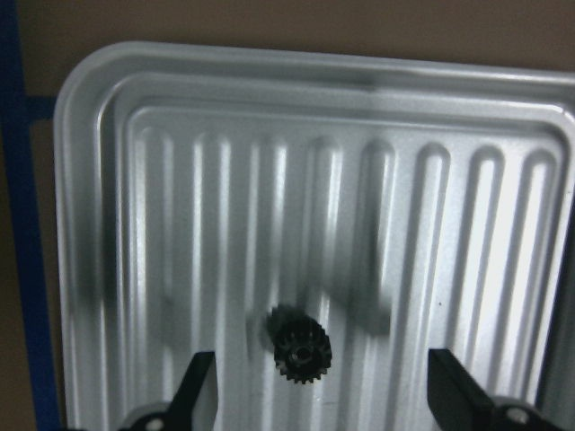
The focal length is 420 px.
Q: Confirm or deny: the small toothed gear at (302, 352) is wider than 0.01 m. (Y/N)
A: Y
